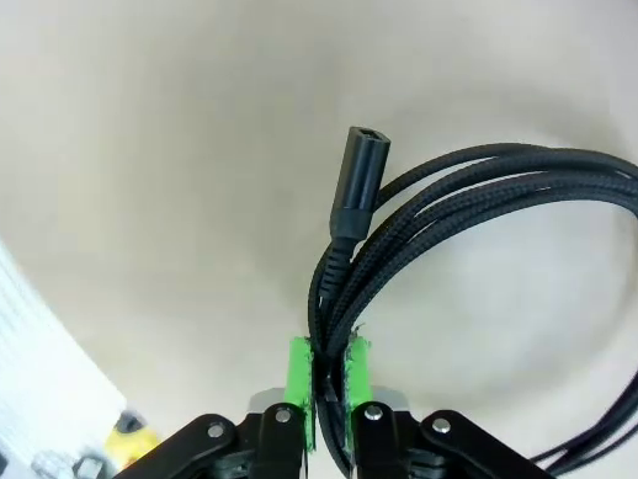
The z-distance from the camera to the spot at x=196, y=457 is 0.092 m.
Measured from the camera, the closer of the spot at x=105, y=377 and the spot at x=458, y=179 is the spot at x=458, y=179.
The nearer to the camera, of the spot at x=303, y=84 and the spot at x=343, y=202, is the spot at x=343, y=202.
